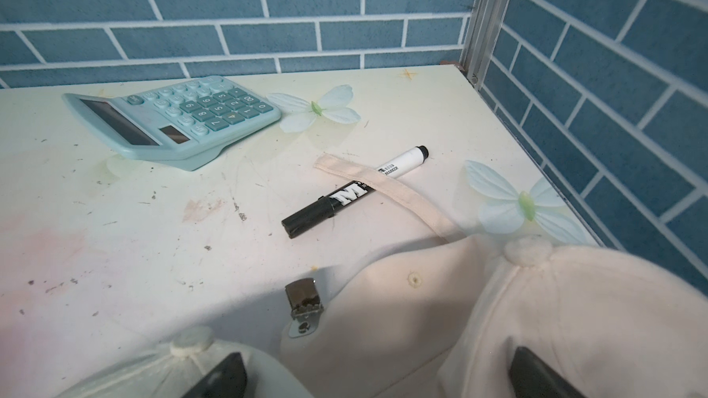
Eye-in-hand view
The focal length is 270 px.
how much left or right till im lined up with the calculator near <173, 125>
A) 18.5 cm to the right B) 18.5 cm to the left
B
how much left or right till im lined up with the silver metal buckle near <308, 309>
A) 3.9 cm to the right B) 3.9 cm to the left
B
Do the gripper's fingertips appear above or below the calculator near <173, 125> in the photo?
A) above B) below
B
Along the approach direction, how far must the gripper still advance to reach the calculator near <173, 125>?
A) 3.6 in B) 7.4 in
B
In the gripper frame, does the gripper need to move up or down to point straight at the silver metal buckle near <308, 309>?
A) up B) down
B
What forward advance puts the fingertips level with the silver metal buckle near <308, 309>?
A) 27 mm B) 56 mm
B
